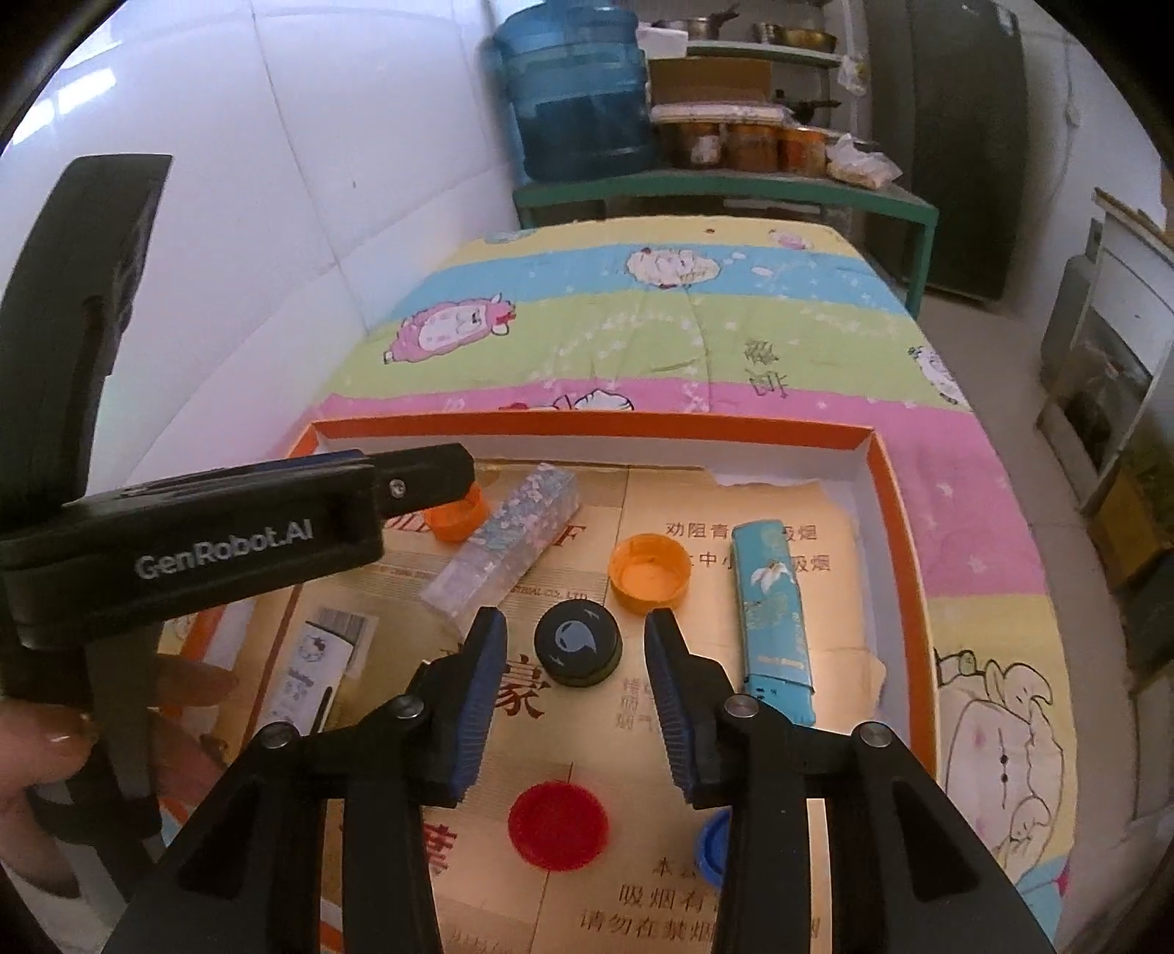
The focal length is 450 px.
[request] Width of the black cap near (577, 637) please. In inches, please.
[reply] The black cap near (577, 637) has a width of 1.1 in.
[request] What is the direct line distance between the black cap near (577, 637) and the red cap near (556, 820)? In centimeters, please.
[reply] The actual distance between the black cap near (577, 637) and the red cap near (556, 820) is close to 6.2 cm.
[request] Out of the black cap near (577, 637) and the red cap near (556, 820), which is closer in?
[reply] From the camera's viewpoint, the closer of the black cap near (577, 637) and the red cap near (556, 820) is the red cap.
